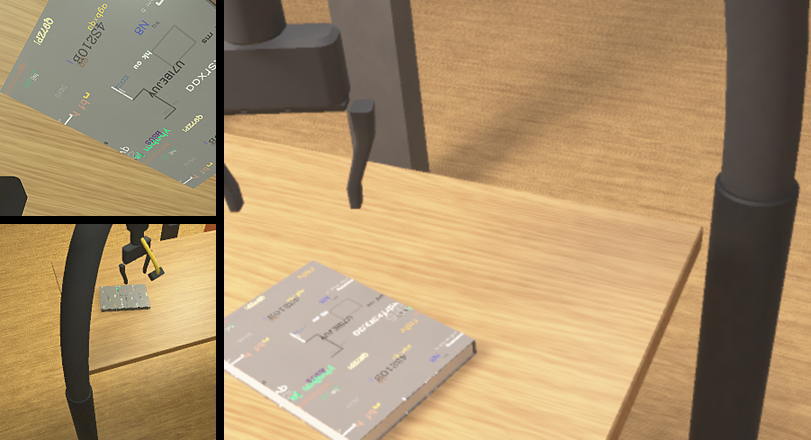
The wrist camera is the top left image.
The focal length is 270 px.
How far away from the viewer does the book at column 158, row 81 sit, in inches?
Roughly 8.0 inches.
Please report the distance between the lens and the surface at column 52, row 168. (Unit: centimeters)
Roughly 29.8 centimeters.
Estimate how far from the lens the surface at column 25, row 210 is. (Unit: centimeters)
Roughly 35.1 centimeters.
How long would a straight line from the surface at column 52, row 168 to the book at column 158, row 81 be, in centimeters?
Roughly 15.9 centimeters.
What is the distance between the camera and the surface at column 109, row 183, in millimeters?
Roughly 310 millimeters.
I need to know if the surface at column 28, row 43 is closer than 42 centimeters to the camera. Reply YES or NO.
YES.
